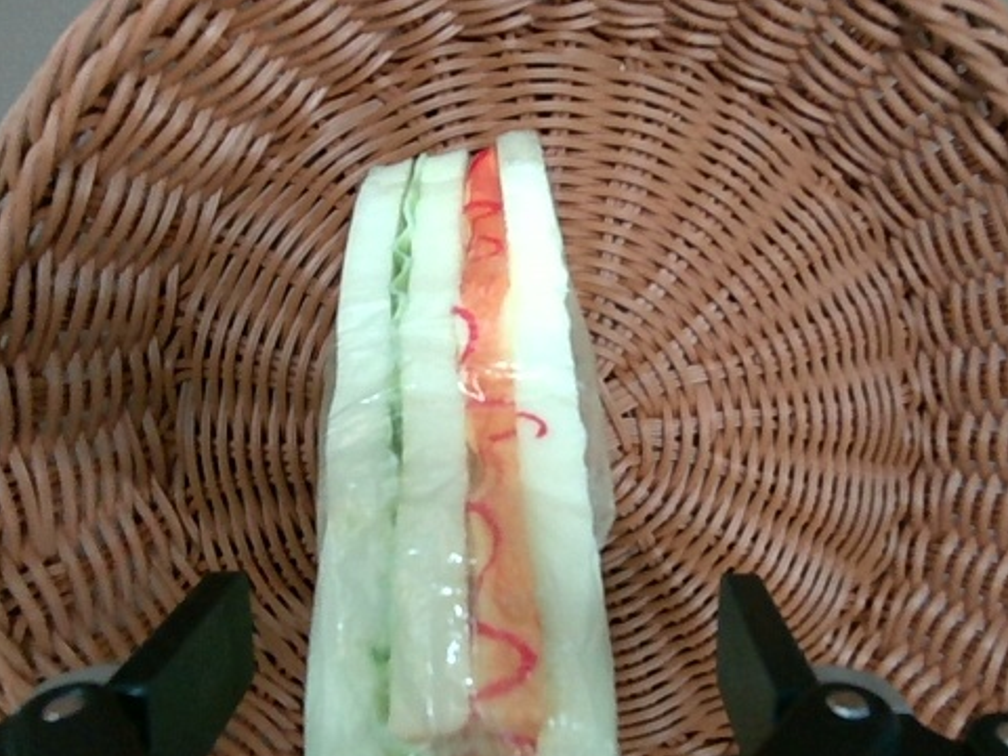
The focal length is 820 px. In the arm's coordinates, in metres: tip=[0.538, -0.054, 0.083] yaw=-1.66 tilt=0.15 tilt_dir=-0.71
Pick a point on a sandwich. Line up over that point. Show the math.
Sandwich: pixel (463, 467)
Where the gripper would land: (491, 591)
Gap right in the image ≈ -0.006 m
Gap up in the image ≈ 0.029 m
Image right, in the arm's axes = (cos(yaw), sin(yaw)) = (cos(-1.66), sin(-1.66)) = (-0.089, -0.996)
Image up, in the arm's axes = (-sin(yaw), cos(yaw)) = (0.996, -0.089)
Move = gap right × image right + gap up × image up = -0.006 × (-0.089, -0.996) + 0.029 × (0.996, -0.089) = (0.029, 0.003) m
New position = tip + move = (0.538, -0.054) + (0.029, 0.003) = (0.567, -0.051) m
Distance to move = √(0.029² + 0.003²) = 0.029 m
Lined up before moving (within 0.02 m)? 0.029 ≥ 0.02, so no
